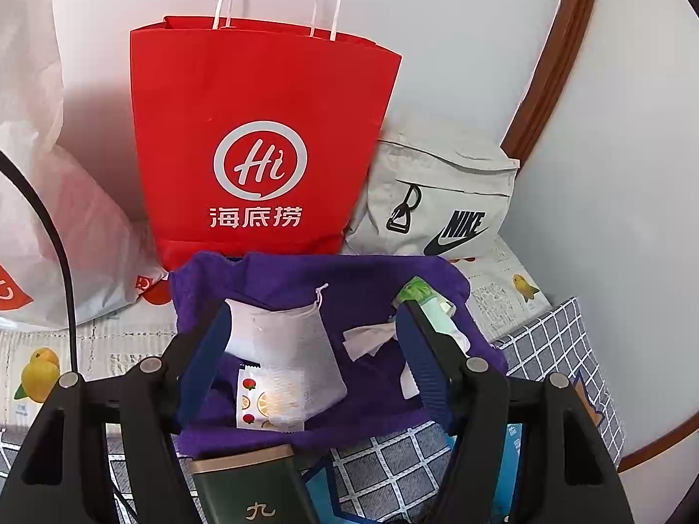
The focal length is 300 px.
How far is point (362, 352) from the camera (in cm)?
30.0
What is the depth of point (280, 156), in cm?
26.8
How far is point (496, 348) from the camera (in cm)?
32.5
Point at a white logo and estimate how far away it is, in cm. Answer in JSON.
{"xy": [243, 170], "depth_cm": 26.8}
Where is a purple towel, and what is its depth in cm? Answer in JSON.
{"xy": [361, 292], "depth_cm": 37.1}
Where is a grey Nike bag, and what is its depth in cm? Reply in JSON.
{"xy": [437, 189], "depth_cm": 38.0}
